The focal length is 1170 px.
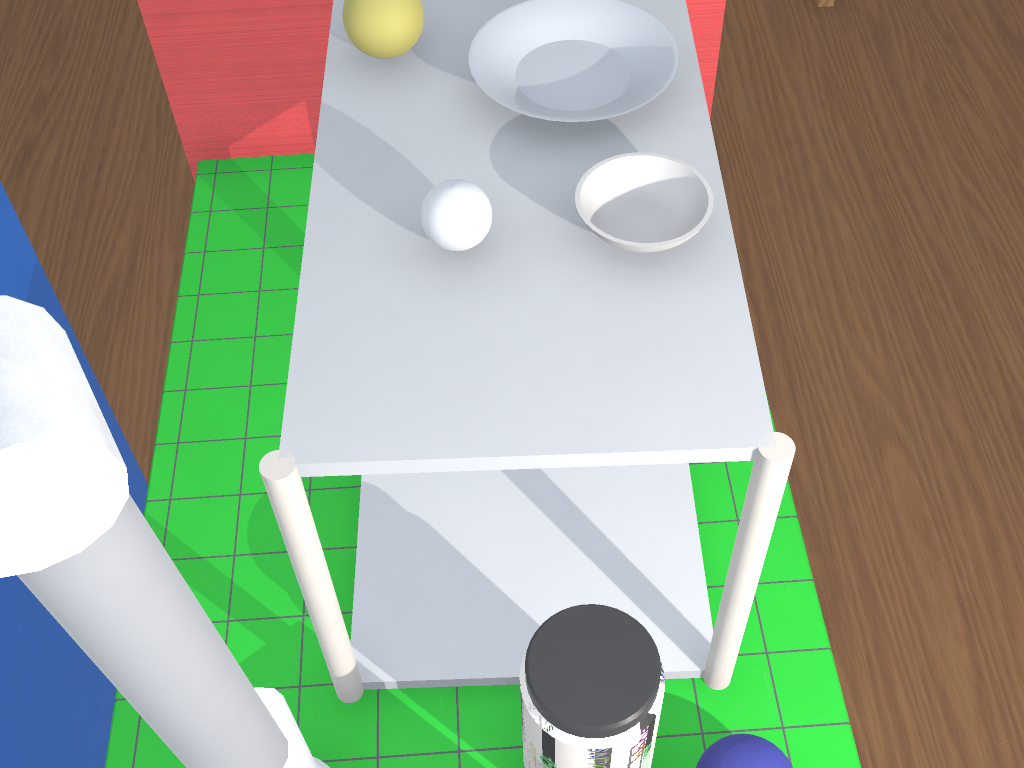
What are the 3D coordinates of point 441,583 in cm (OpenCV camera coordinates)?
(-5.3, 15.0, 87.7)

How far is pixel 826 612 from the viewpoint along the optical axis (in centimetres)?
177.0

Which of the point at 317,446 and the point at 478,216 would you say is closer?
the point at 317,446

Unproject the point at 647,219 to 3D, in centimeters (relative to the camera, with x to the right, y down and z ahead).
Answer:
(8.3, -10.1, 71.8)

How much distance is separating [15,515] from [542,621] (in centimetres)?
52.1

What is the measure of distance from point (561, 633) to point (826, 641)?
0.26 meters

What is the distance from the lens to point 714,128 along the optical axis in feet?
8.12

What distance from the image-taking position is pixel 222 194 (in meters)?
1.17

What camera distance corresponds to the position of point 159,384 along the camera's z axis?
2082 millimetres

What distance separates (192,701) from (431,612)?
328 millimetres

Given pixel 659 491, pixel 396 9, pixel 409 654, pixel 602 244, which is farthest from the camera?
pixel 659 491

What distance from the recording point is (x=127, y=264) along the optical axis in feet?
7.45

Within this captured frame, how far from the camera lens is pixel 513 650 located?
2.761 feet

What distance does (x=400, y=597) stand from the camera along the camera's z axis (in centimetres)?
87.1

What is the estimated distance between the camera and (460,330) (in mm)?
671

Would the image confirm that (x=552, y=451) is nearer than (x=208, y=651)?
No

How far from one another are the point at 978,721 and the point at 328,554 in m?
1.15
